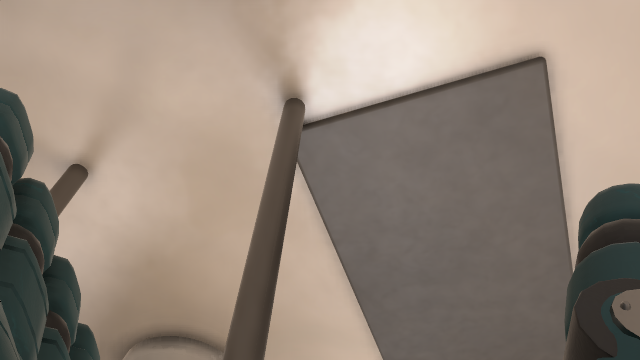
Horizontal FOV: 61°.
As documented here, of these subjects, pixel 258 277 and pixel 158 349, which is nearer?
pixel 258 277

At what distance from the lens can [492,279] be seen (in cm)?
104.6

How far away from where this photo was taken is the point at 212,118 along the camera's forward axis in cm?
90.1

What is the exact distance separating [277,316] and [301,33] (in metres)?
0.626

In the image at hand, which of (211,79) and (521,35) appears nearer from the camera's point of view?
(521,35)

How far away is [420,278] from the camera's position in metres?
1.054

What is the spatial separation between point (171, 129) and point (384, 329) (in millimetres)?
603

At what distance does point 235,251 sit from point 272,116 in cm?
31.2

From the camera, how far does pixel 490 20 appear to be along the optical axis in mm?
787

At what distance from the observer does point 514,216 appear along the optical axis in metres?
0.959

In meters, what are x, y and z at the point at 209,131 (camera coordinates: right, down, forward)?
(-0.188, -0.082, 0.915)

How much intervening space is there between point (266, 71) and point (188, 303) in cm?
56.7

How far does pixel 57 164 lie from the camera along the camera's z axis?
3.182 ft

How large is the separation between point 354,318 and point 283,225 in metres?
0.601

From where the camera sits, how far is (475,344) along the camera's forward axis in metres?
1.153

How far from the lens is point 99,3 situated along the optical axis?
0.803m

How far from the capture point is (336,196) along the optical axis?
0.955m

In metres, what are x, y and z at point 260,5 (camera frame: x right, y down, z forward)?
(-0.087, -0.256, 0.792)

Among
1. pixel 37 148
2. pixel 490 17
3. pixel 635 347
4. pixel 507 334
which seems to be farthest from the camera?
pixel 507 334

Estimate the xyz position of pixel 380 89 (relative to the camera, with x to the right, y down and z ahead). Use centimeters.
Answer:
(9.6, -14.4, 85.6)

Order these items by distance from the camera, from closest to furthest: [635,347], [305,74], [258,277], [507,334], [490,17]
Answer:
[635,347] < [258,277] < [490,17] < [305,74] < [507,334]

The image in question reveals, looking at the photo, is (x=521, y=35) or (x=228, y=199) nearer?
(x=521, y=35)

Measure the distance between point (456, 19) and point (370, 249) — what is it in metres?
0.445
